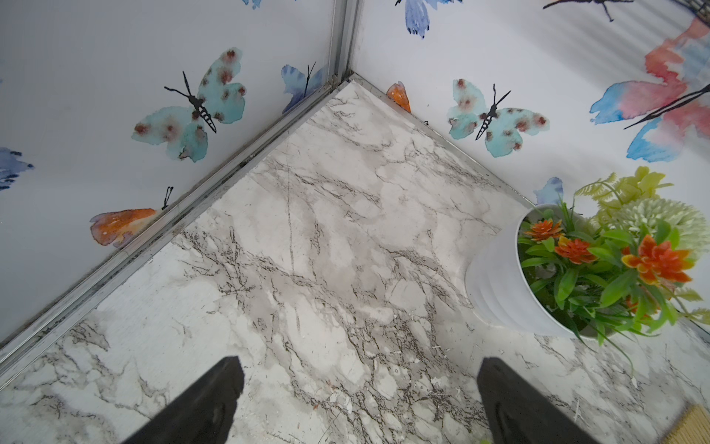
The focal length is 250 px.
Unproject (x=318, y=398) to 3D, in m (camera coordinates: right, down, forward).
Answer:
(-0.042, 0.171, 0.264)

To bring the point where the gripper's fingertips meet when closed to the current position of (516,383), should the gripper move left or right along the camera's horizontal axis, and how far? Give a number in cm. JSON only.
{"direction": "right", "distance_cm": 4.7}

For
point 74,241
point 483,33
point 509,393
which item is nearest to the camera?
point 509,393

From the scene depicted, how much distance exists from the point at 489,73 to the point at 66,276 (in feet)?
1.935

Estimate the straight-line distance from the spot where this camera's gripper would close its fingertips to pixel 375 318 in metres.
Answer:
0.219

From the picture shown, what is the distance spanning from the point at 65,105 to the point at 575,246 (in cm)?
44.3

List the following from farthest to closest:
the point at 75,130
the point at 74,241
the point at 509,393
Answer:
1. the point at 74,241
2. the point at 75,130
3. the point at 509,393

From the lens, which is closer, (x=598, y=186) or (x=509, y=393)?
(x=509, y=393)

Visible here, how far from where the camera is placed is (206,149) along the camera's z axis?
355mm

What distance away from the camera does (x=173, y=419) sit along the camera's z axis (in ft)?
0.211

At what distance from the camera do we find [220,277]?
0.286 meters

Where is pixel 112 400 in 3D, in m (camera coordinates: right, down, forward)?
(-0.229, 0.151, 0.230)

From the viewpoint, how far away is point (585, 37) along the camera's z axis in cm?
28.1

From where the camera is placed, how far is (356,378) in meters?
0.278

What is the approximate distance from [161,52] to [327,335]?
0.321 m

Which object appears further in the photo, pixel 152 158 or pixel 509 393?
pixel 152 158

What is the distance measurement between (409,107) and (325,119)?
0.171 m

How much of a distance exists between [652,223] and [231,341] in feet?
1.363

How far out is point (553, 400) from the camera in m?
0.314

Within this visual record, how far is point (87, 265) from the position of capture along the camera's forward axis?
29.6 cm

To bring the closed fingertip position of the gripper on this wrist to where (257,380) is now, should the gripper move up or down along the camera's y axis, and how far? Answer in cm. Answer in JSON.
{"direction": "down", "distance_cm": 9.9}

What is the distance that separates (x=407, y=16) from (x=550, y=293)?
397 mm

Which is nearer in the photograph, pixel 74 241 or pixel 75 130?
pixel 75 130

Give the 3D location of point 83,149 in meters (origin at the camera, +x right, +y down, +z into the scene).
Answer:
(-0.259, -0.068, 0.233)

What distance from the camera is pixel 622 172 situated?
342 mm

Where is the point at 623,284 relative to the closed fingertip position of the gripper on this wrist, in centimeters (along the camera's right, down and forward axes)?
(18.1, -1.3, 7.4)

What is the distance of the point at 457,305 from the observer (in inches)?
13.17
